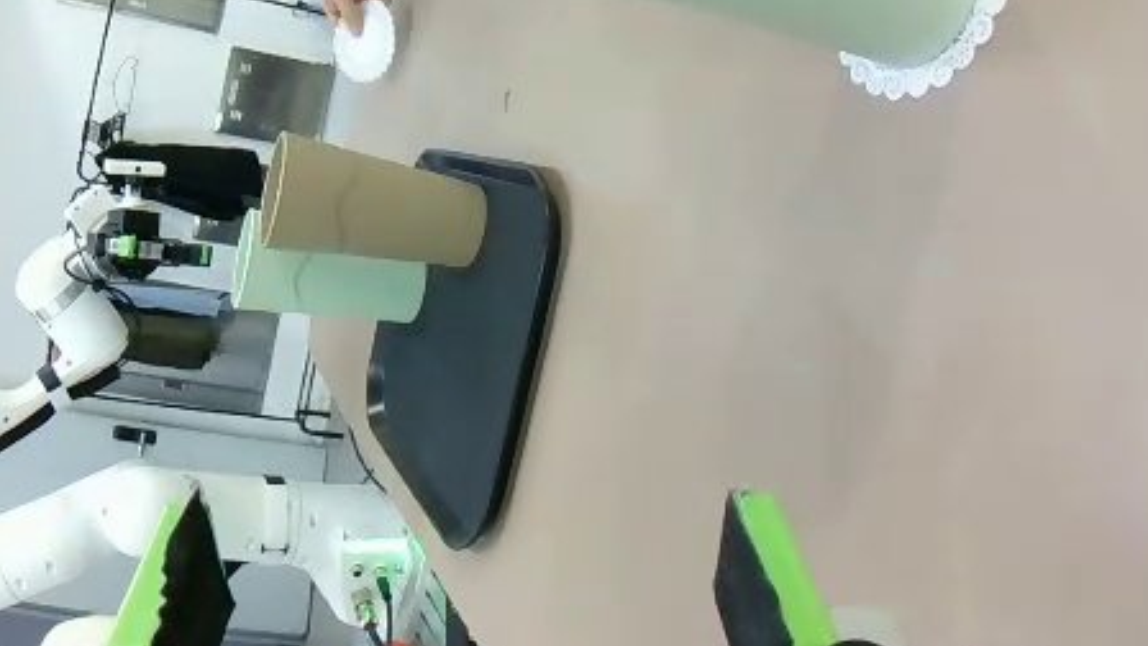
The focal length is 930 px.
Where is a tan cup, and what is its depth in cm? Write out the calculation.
Position in the image: (334, 198)
Edges: (268, 187), (479, 240)
Span in pixels = √((479 - 268)² + (240 - 187)²) = 218 px
True span ≈ 16.1 cm
Depth = focal length × true span / span in pixels = 930 × 16.1 / 218 = 68.7 cm
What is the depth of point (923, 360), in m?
0.286
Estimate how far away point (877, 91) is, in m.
0.326
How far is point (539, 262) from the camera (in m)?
0.567
